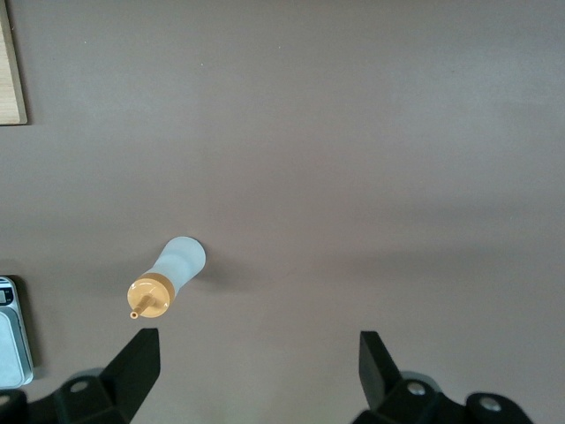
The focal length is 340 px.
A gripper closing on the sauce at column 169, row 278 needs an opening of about 4.7 centimeters.
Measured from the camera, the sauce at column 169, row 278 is 43.0 centimeters away.
